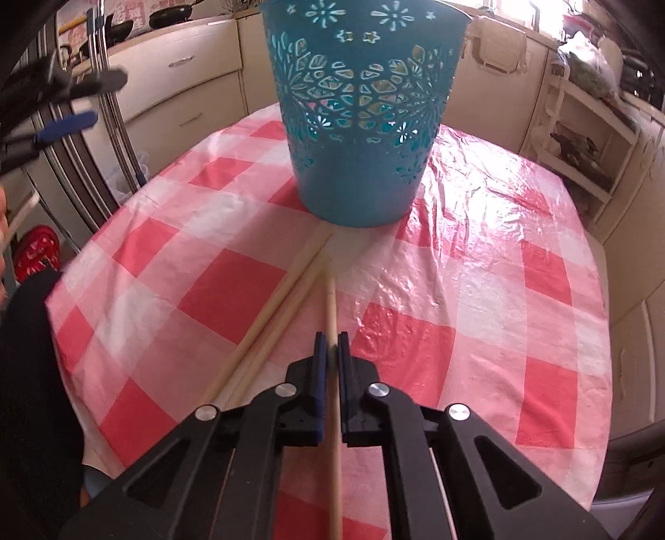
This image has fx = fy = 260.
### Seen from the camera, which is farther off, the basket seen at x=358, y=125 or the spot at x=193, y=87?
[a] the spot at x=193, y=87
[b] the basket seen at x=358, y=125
[a] the spot at x=193, y=87

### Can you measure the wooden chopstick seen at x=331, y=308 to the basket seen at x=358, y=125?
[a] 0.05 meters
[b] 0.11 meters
[b] 0.11 meters

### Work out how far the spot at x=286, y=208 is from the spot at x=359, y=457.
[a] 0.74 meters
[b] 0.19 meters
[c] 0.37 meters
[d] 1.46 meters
[b] 0.19 meters

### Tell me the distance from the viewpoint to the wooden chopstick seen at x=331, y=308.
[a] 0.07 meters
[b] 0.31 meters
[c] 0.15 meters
[c] 0.15 meters

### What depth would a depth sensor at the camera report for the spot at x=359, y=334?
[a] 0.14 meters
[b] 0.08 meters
[a] 0.14 meters

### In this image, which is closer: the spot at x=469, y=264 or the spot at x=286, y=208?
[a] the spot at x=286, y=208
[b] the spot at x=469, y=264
[b] the spot at x=469, y=264

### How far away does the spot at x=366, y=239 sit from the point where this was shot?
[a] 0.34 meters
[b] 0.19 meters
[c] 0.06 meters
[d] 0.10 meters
[b] 0.19 meters

